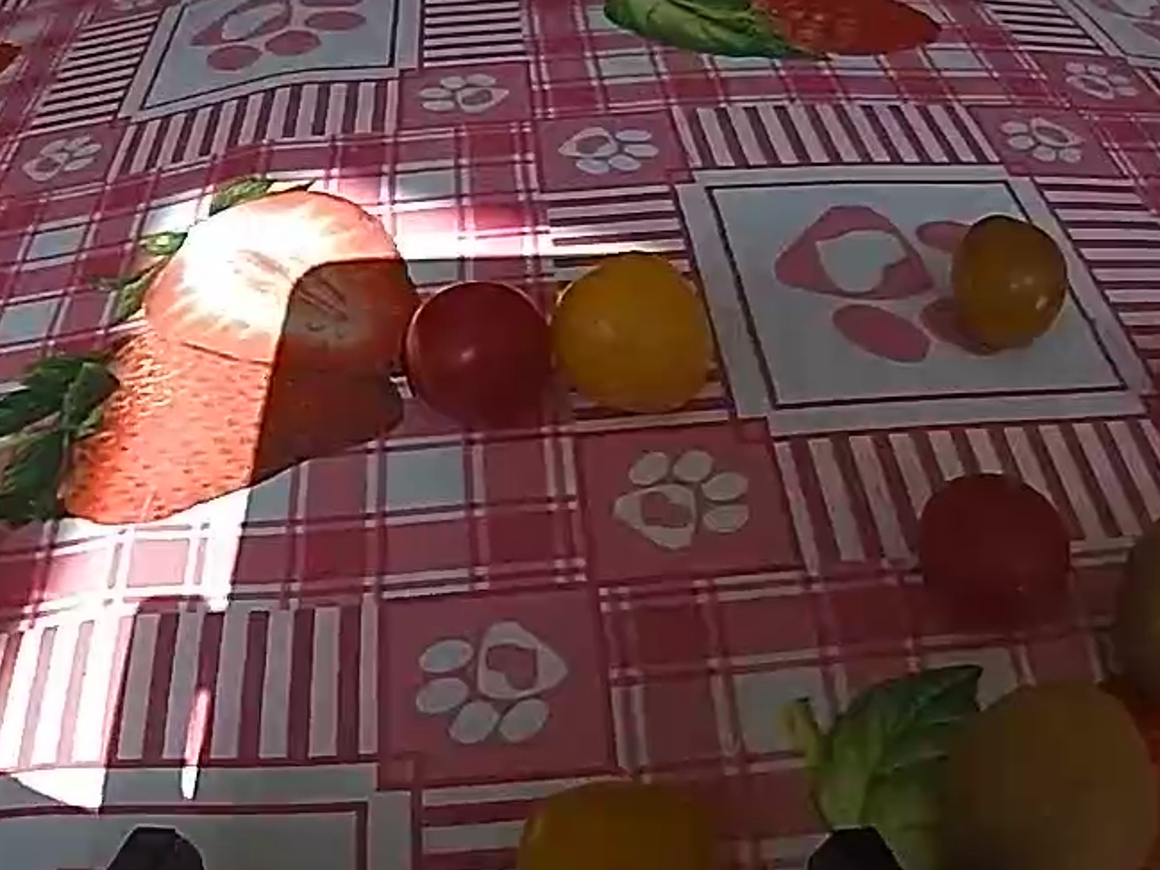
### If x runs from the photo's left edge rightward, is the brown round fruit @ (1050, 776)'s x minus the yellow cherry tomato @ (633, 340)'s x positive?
yes

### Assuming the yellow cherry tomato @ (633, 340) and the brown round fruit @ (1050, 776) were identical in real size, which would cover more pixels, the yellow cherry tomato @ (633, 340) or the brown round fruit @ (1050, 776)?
the brown round fruit

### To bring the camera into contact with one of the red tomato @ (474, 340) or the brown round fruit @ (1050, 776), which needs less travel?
the brown round fruit

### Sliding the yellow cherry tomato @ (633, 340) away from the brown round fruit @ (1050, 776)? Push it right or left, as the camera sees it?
left

